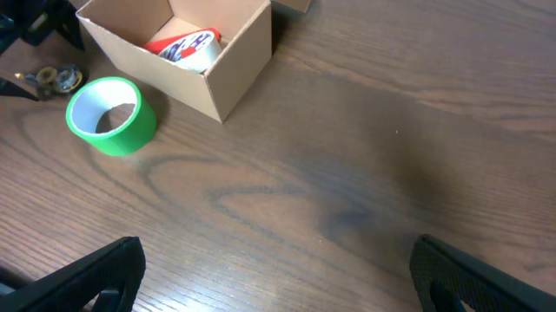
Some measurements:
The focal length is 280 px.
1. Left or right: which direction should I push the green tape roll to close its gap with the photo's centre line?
right
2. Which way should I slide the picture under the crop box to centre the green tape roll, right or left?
right
